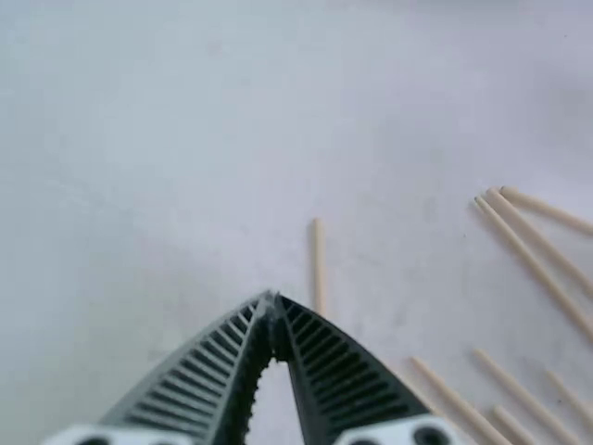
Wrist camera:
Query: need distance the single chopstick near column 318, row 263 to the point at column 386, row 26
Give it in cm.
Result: Somewhere around 16.1 centimetres.
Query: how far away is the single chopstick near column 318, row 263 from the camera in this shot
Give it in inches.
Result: Approximately 7.8 inches.
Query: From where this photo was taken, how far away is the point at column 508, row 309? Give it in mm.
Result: About 186 millimetres.
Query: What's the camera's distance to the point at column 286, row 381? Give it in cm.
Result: I'd estimate 17.7 centimetres.
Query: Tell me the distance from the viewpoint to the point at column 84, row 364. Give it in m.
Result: Its depth is about 0.185 metres.
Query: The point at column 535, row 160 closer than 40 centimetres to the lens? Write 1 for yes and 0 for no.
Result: 1
